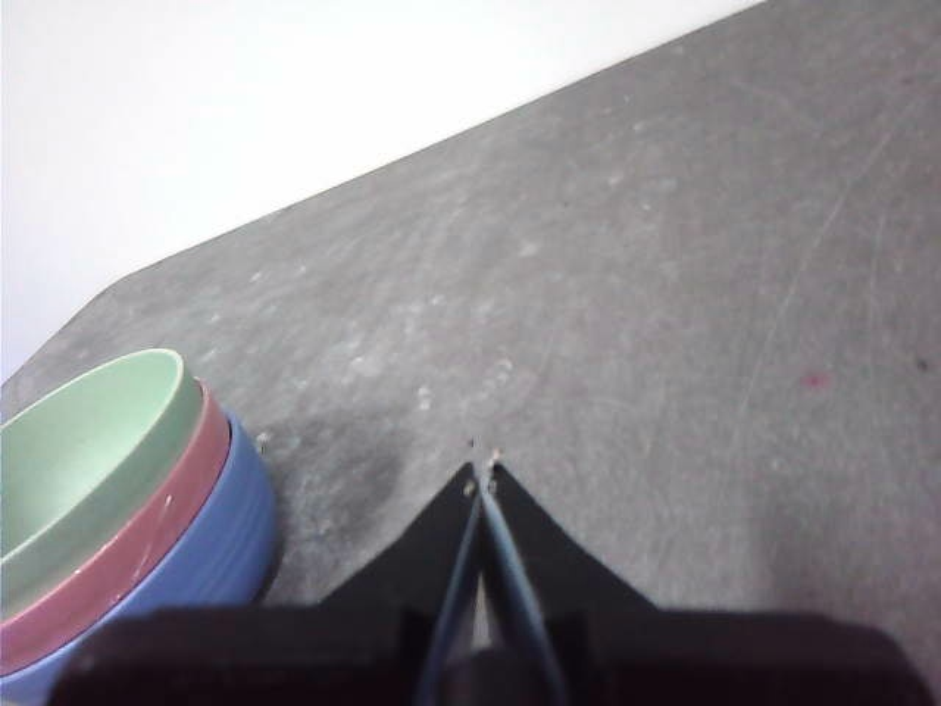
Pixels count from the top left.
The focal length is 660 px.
right or left: gripper position relative to the blue bowl near x=216, y=565 in the photo?
Answer: right
Horizontal direction for moving the blue bowl near x=216, y=565 to the red bowl near x=69, y=609? (left/right)
Answer: left
Would you say the green bowl near x=86, y=452 is farther from the viewer than the red bowl near x=69, y=609, or closer to the viewer?
Answer: farther
